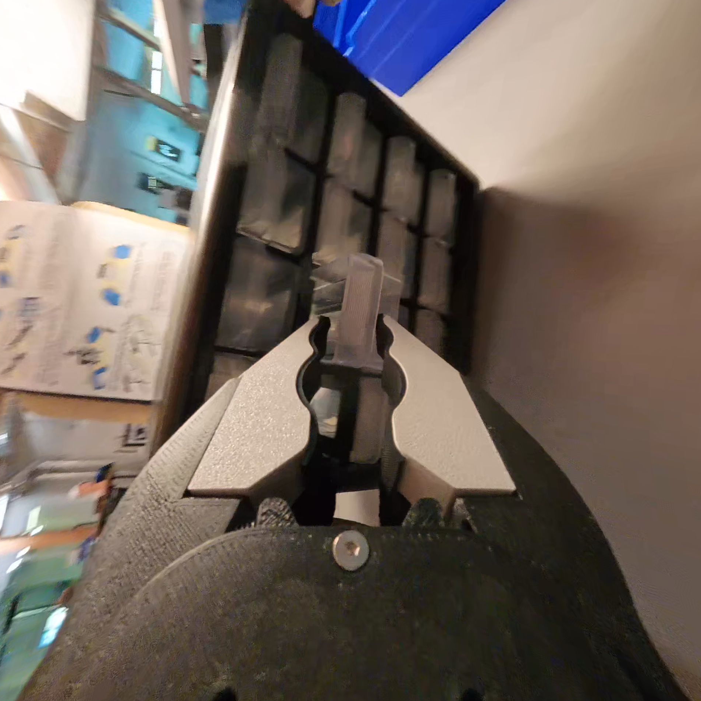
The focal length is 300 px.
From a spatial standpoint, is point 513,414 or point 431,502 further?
point 513,414

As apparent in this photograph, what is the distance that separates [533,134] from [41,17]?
70.1 centimetres

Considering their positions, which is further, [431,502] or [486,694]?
[431,502]

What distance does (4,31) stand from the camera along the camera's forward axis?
16.00 inches

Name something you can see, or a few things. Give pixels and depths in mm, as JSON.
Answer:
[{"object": "printed cardboard box", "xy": [74, 303], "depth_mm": 450}, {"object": "blue bin", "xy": [398, 43], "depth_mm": 339}, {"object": "black cabinet", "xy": [223, 188], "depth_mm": 140}]

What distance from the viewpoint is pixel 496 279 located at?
0.248 m

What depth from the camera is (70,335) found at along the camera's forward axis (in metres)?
0.446

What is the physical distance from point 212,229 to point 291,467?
12.0 cm

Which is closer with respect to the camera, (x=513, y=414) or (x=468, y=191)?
(x=513, y=414)

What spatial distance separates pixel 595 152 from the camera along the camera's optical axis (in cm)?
20.4

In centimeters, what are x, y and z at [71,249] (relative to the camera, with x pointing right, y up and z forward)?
(-42.7, 15.5, 45.4)

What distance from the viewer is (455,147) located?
0.314 meters

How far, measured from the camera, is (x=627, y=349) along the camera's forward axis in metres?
0.172

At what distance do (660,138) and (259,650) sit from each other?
29.3cm

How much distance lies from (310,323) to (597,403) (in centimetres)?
18.0

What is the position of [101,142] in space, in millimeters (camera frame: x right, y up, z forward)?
(-4075, 3402, 4844)

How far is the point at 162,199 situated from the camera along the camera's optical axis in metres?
4.081

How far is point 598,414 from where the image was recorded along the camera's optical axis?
178 millimetres
